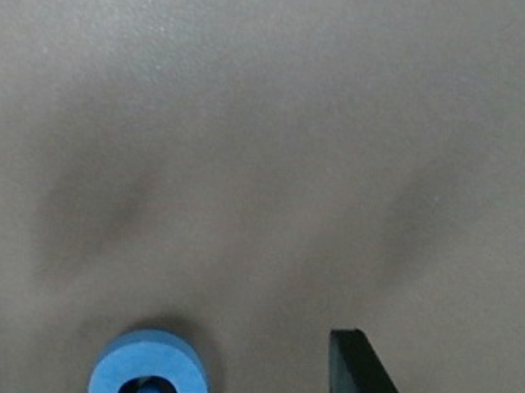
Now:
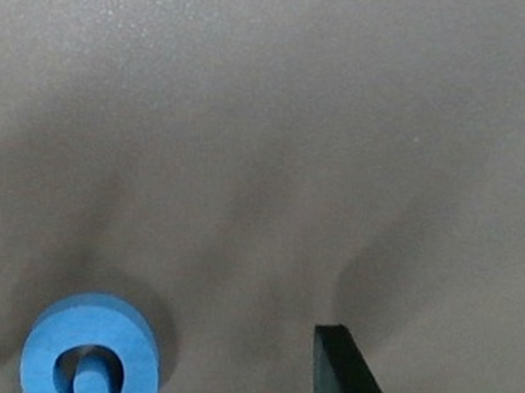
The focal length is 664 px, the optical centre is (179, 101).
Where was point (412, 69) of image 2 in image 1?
[433, 135]
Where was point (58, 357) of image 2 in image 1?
[121, 387]
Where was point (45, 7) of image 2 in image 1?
[113, 79]
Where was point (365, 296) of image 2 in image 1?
[391, 335]
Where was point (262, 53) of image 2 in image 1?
[301, 121]
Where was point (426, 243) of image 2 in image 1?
[445, 288]
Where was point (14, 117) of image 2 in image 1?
[85, 174]
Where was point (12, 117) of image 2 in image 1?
[83, 174]
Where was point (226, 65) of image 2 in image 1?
[270, 131]
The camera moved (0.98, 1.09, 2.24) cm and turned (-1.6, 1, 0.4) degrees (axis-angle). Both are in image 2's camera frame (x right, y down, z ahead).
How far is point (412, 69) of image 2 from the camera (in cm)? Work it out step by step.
Match in image 1: (433, 135)
Lens distortion: small
Without the rotation = (433, 135) rotated by (1.6, -1, -0.4) degrees = (420, 115)
Disparity in y = 115 - 69 = 46 px
Pixels from centre = 115 - 101 = 14 px
Depth = (focal length * move down - pixels from centre * move ahead) / disparity = (664 * 1.09 - 14 * 2.24) / 46 = (723.76 - 31.36) / 46 = 692.4 / 46 = 15.1 cm
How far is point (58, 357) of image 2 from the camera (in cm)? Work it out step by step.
Match in image 1: (121, 387)
Lens distortion: small
Without the rotation = (121, 387) rotated by (1.6, -1, -0.4) degrees = (112, 366)
Disparity in x = 112 - 58 = 54 px
Pixels from centre = 112 - 179 = -67 px
Depth = (focal length * move right - pixels from centre * move ahead) / disparity = (664 * 0.98 - (-67) * 2.24) / 54 = (650.72 - (-150.08)) / 54 = 800.8 / 54 = 14.8 cm
